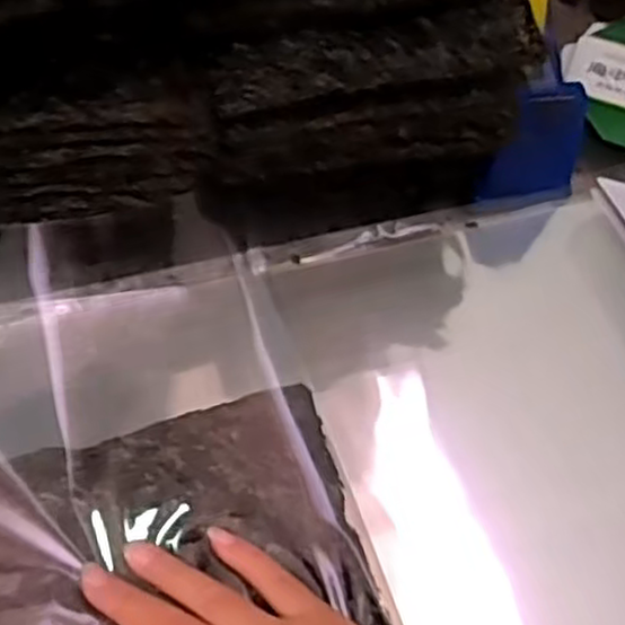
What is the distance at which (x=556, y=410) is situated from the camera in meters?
0.622

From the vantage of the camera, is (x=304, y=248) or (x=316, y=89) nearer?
(x=316, y=89)

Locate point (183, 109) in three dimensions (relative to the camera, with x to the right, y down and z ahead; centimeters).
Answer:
(-7.0, -11.0, 44.1)

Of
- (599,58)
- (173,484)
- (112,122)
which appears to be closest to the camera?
(173,484)

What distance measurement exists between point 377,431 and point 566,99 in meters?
0.294

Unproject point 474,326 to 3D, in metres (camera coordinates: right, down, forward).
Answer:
(0.123, 0.010, 0.657)

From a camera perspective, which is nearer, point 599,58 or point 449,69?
point 449,69

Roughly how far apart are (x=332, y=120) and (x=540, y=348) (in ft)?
0.841

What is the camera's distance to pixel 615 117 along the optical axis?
2.058 ft

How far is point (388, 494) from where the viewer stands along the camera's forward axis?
0.671 meters

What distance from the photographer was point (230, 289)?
56.9 centimetres

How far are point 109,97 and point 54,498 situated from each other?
0.210m

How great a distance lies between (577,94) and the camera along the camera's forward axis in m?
0.533

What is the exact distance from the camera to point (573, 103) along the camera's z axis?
1.748 feet

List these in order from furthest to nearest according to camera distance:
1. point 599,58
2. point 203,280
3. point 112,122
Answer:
point 599,58
point 203,280
point 112,122

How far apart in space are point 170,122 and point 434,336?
0.321 meters

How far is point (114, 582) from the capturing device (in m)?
0.358

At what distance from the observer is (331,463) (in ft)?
1.310

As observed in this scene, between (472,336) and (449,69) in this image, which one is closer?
(449,69)

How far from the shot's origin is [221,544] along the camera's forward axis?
1.204ft

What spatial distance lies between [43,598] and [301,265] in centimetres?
28.4

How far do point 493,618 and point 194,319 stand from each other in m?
0.308

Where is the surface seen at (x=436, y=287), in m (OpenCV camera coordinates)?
(0.099, -0.021, 0.687)
